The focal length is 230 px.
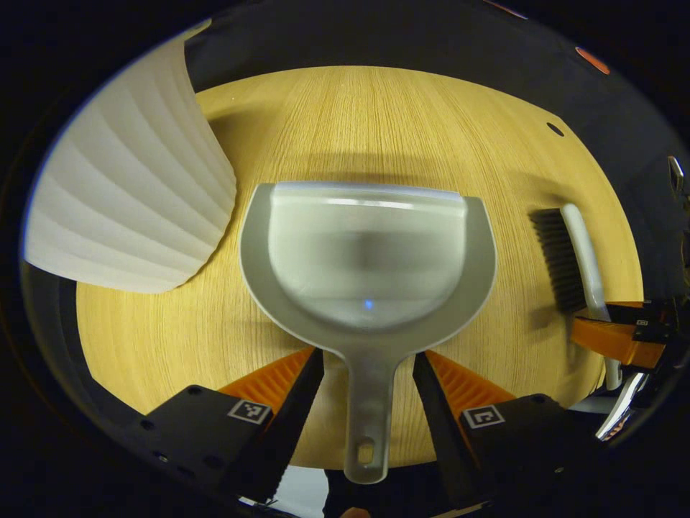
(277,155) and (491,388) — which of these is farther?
(277,155)

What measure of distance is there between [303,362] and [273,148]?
217 mm

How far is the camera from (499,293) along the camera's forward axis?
6.25 inches

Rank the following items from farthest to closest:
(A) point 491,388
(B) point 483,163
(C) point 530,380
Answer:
(B) point 483,163 → (C) point 530,380 → (A) point 491,388

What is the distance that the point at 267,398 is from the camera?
0.255 feet

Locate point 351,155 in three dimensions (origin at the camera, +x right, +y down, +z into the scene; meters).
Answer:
(0.004, -0.109, 0.195)

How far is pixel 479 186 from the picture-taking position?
7.20 inches

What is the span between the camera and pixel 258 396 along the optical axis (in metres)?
0.079

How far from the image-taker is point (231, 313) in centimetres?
16.4

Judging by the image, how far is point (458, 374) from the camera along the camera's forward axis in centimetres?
9.2

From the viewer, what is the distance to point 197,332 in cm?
16.1

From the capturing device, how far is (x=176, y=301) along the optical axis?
0.551 ft

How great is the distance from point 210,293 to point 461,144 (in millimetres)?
295

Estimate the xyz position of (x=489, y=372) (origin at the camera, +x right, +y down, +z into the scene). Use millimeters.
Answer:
(118, 109, 143)

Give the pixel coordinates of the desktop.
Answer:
(375, 122)

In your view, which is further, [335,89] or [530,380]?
[335,89]

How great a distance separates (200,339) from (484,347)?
0.780 ft

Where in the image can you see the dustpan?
[368, 252]

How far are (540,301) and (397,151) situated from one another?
21.4cm

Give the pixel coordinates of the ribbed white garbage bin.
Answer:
(131, 194)
